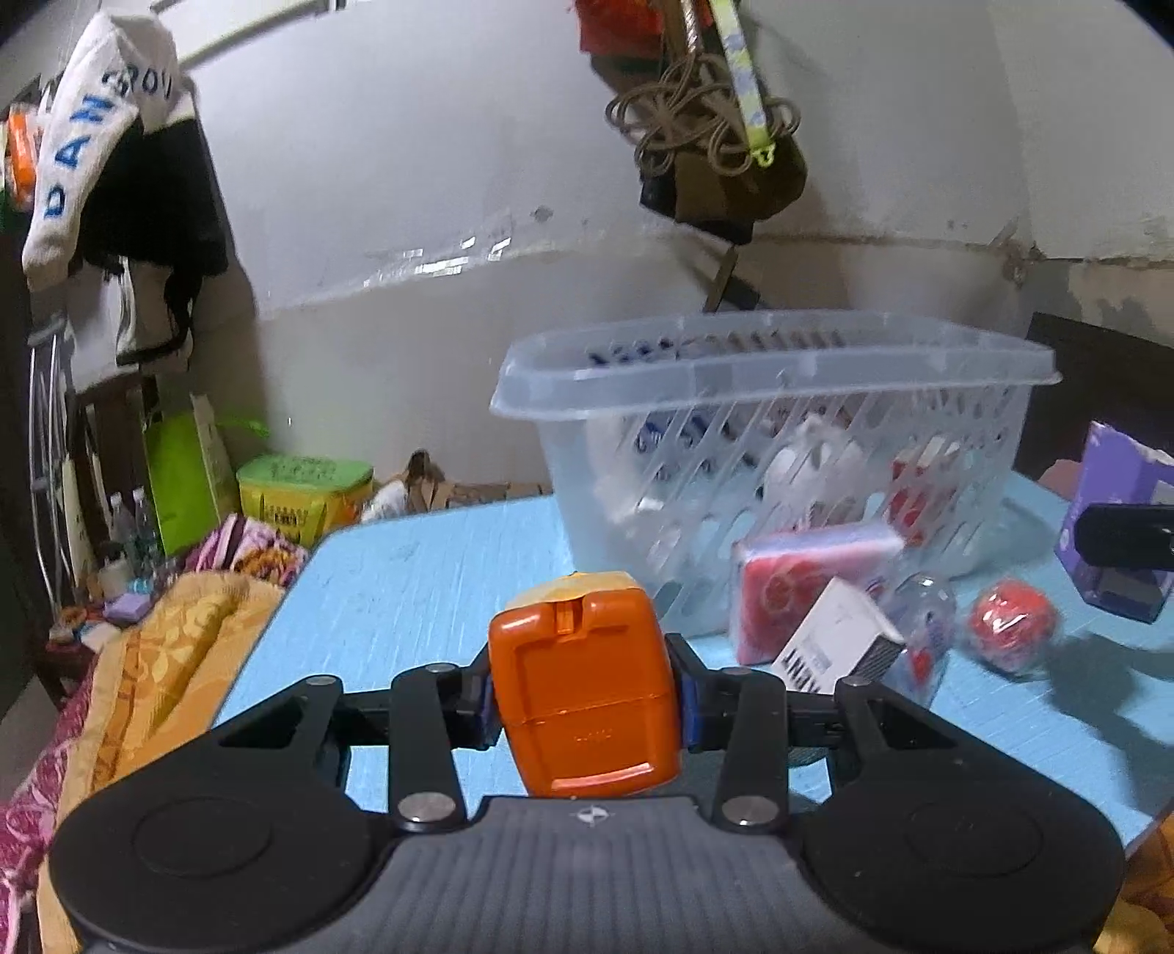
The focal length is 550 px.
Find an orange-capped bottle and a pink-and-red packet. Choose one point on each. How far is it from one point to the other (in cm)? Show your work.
Orange-capped bottle: at (584, 690), depth ≈ 10.3 cm
Pink-and-red packet: at (808, 580), depth ≈ 19.5 cm
Offset across the image ≈ 8.6 cm
Depth offset = 19.5 - 10.3 = 9.2 cm
Straight-line distance = sqrt(offset across the image^2 + depth offset^2) = sqrt(8.6^2 + 9.2^2) = 12.6 cm
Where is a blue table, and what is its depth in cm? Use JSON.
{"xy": [441, 573], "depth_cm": 32.8}
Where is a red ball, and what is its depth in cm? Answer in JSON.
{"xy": [1013, 632], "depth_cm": 16.8}
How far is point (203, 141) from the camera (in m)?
0.72
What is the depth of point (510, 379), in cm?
19.3
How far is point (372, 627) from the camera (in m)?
0.28
